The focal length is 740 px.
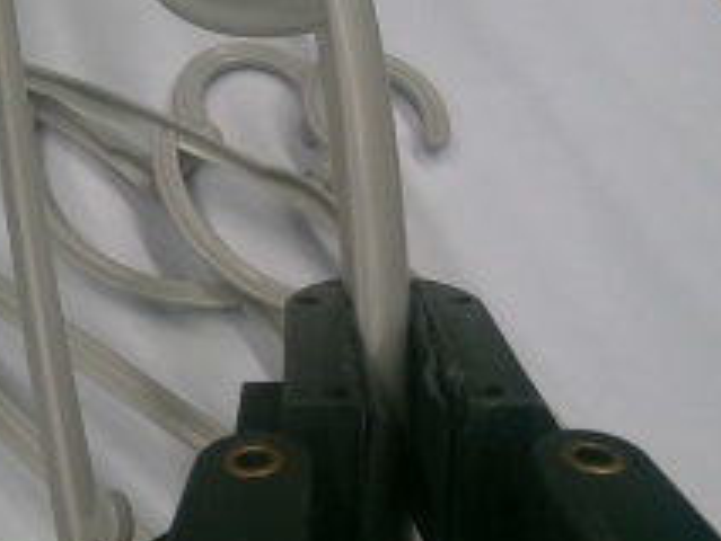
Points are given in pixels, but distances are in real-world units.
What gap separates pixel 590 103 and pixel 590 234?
0.072m

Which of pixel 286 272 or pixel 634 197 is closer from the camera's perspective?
pixel 286 272

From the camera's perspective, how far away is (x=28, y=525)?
0.724ft

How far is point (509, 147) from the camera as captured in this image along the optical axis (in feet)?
1.083

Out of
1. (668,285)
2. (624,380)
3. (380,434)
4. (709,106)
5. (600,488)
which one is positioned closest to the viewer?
(600,488)

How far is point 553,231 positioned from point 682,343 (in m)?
0.068

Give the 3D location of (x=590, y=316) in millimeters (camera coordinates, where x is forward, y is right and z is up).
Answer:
(301, 92, -19)

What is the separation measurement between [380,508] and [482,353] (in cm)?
2.3

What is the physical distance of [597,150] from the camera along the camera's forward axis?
13.38 inches

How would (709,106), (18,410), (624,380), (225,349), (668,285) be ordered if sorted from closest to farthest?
(18,410)
(225,349)
(624,380)
(668,285)
(709,106)

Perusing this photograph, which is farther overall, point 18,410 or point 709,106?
point 709,106

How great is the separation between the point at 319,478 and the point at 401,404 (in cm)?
2.1

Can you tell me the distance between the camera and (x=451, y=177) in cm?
31.6

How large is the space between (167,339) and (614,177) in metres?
0.208

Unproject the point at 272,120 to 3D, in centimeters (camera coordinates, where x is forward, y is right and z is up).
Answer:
(30.9, -3.7, 6.3)

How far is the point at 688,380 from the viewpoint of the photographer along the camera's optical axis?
298mm

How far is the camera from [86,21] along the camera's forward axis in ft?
1.016

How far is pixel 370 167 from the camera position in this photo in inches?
3.85

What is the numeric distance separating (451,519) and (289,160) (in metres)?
0.239

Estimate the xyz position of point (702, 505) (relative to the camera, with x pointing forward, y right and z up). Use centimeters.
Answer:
(27.6, 12.5, -8.7)

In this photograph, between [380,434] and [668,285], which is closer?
[380,434]

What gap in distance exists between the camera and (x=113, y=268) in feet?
0.824

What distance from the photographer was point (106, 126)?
0.287 metres
